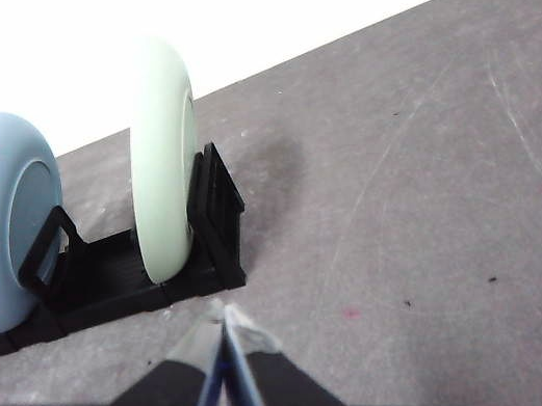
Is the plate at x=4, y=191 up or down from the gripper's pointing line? Down.
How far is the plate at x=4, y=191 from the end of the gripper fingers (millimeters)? Roughly 291 mm.
